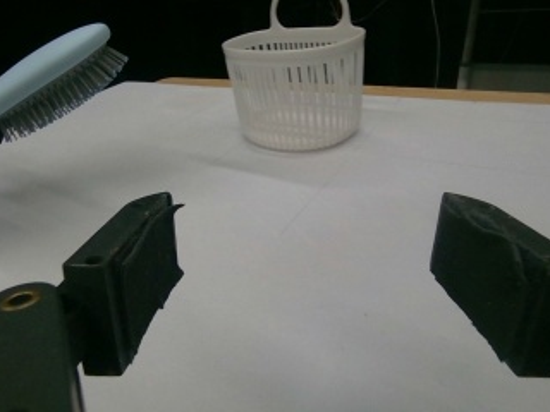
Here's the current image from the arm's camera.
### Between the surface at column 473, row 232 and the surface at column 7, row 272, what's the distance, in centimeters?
29.3 centimeters

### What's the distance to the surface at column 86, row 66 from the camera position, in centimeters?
27.5 centimeters

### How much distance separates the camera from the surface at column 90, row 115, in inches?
21.6 inches

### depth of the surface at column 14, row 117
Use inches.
10.8 inches

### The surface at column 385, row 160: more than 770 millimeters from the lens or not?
nope

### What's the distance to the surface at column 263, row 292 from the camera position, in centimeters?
21.2 centimeters

